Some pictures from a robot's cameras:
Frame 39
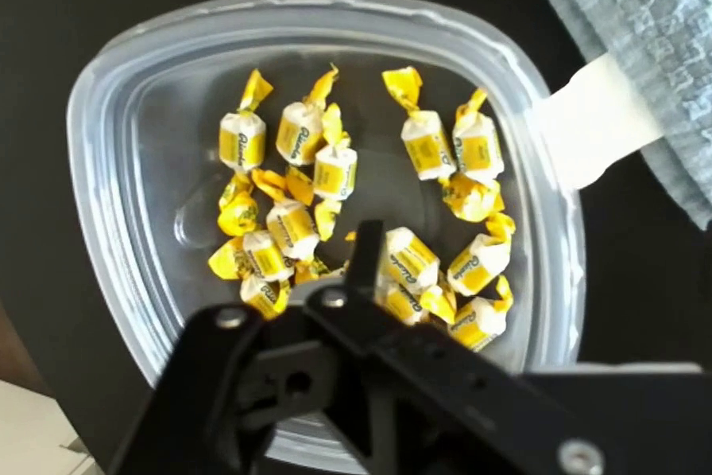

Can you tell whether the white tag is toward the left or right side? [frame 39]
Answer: Right
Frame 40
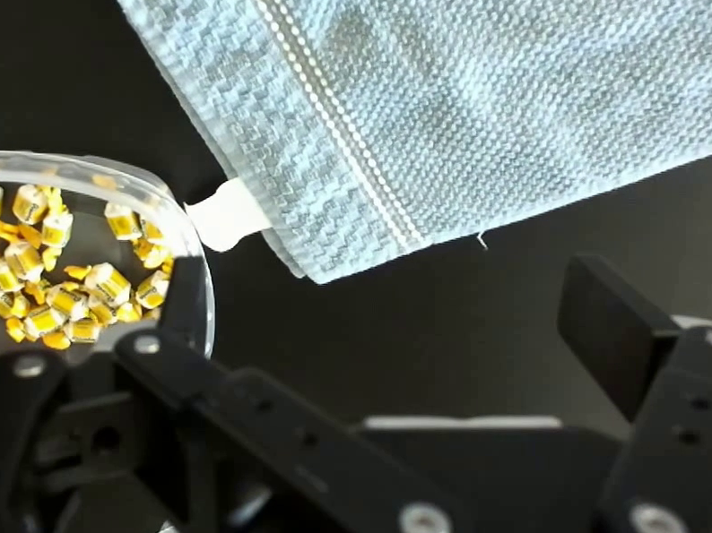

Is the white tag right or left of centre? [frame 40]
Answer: Left
